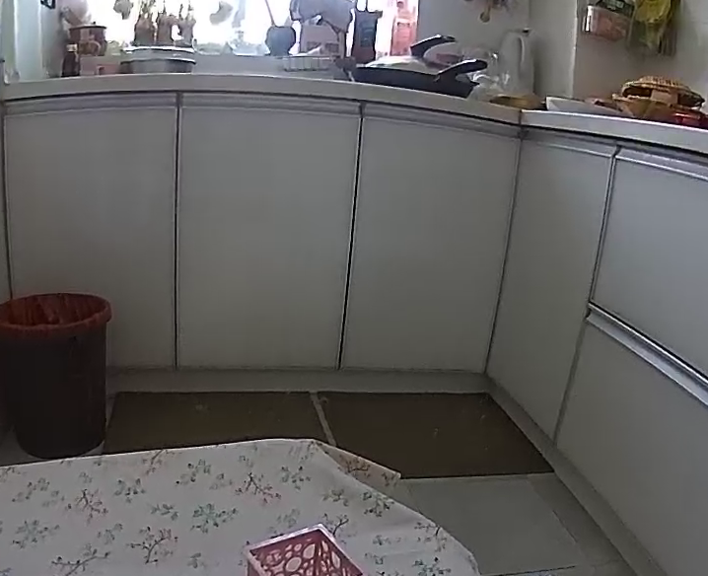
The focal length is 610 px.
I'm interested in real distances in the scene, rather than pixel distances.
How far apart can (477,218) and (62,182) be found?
981 millimetres

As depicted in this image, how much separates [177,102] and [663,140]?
0.971 meters

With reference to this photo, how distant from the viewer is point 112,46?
168.0 centimetres

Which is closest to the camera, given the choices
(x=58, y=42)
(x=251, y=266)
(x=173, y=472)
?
(x=173, y=472)

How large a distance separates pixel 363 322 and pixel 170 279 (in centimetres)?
48.2

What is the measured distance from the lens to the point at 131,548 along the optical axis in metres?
0.556

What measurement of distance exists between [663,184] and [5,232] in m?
1.358

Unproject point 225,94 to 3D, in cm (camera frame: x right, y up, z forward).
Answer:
(-26.8, 43.7, 128.0)

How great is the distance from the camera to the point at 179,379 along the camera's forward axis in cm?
145.7

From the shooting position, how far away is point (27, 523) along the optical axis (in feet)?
1.854

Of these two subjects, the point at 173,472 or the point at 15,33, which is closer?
the point at 173,472

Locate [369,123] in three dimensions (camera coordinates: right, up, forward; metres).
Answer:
(0.042, 0.381, 1.373)

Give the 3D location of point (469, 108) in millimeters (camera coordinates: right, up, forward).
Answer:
(280, 436, 1397)

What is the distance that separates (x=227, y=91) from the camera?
1280 mm

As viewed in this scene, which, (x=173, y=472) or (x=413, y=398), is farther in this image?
(x=413, y=398)

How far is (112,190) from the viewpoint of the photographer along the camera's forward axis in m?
1.282

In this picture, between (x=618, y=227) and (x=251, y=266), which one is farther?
(x=251, y=266)

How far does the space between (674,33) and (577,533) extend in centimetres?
146.2

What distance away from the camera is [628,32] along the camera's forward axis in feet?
5.217

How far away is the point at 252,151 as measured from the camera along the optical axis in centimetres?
133.1

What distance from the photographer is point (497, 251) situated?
1.529 m

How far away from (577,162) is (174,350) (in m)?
1.027

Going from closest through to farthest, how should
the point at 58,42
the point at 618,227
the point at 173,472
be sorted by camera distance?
the point at 173,472 < the point at 618,227 < the point at 58,42
